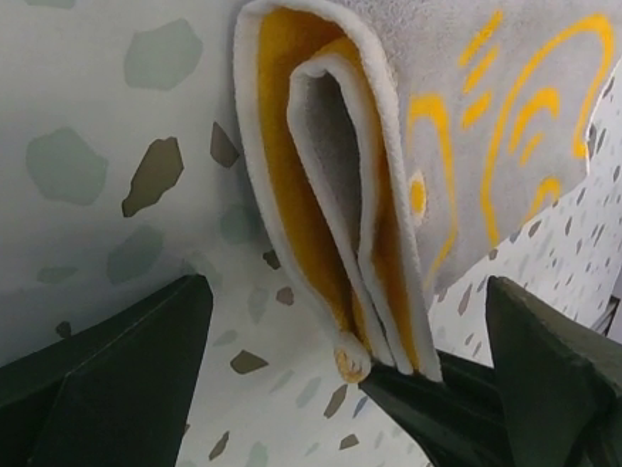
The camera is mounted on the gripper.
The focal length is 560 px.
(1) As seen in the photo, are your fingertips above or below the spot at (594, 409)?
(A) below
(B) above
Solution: B
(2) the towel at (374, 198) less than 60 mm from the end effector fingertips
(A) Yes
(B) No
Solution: A
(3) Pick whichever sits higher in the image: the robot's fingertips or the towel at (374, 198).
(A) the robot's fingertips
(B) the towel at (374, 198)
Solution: B
